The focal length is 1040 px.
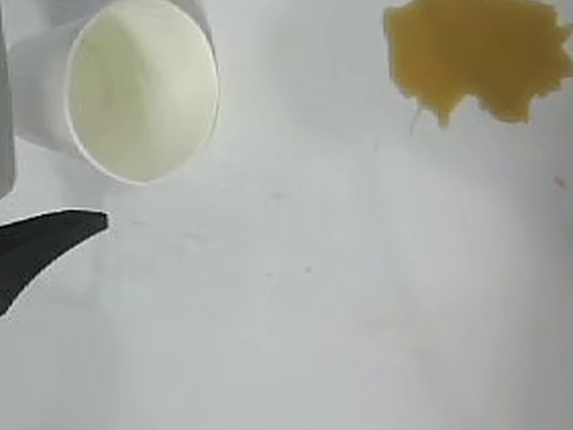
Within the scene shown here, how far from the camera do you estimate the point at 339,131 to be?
1.234 ft

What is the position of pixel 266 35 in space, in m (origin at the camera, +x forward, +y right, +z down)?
(0.396, -0.008, -0.068)

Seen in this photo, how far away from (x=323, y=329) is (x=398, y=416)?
0.044m

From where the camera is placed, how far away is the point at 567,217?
1.040 feet

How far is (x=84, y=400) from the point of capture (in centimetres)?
49.7

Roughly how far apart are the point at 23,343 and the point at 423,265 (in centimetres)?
25.1

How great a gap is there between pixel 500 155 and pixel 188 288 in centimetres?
16.3

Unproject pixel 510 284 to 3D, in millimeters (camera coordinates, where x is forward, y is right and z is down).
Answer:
(334, 72, 22)

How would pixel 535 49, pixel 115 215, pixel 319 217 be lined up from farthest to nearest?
pixel 115 215 → pixel 319 217 → pixel 535 49

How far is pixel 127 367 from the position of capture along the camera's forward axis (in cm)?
47.3

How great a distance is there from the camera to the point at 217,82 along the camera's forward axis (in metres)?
0.417

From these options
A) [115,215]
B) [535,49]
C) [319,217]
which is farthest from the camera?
[115,215]

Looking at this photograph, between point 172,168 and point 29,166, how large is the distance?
114mm

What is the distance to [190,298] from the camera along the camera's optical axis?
0.440 m

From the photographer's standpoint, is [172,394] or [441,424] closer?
[441,424]

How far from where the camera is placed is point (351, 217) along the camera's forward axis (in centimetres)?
37.6

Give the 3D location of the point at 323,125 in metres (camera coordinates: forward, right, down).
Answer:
(0.381, 0.013, -0.033)

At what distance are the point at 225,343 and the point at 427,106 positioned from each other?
0.139 m

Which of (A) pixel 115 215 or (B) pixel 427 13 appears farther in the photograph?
(A) pixel 115 215

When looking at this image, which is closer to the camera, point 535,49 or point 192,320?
point 535,49

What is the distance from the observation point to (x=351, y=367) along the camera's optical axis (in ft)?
1.254

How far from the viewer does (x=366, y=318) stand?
376 mm

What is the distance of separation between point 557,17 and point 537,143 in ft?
0.127
